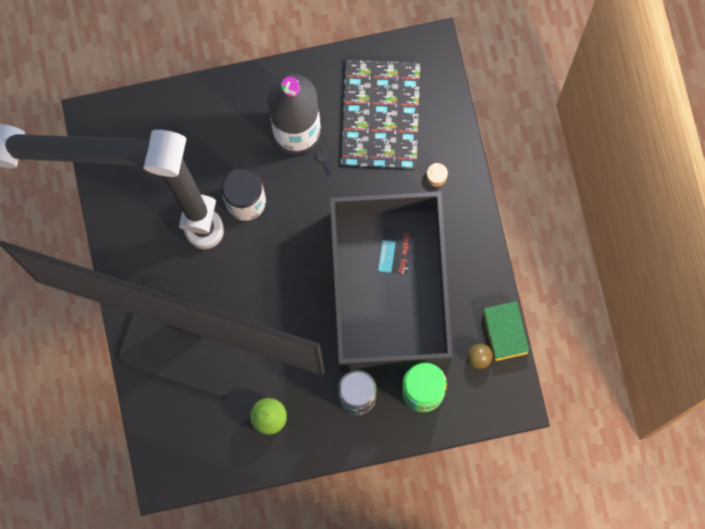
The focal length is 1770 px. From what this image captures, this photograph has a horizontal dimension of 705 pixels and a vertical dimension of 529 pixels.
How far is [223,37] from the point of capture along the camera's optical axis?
4259 mm

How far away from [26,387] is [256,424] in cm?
108.7

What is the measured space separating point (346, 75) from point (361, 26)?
3.098 ft

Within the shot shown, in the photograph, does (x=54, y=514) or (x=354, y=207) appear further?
(x=54, y=514)

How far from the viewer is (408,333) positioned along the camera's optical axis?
3256mm

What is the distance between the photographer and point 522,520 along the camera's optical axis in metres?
4.034

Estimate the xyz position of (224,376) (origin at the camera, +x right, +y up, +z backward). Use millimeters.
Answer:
(-234, -203, -3237)

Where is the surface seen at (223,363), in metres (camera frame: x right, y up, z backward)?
(-0.236, -0.181, -3.242)

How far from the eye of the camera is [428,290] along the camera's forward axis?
327.1cm

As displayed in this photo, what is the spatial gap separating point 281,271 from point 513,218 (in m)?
1.029

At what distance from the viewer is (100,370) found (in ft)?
13.477

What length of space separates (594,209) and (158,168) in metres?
1.532

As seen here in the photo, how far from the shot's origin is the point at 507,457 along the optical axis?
406.2 centimetres

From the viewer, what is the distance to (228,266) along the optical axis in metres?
3.286

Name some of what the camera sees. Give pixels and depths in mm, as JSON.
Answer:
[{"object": "can", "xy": [243, 194], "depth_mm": 3199}, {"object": "sponge", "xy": [506, 331], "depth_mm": 3228}]

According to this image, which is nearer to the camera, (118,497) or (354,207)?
(354,207)

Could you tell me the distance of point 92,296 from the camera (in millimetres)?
3080

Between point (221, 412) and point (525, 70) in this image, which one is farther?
point (525, 70)
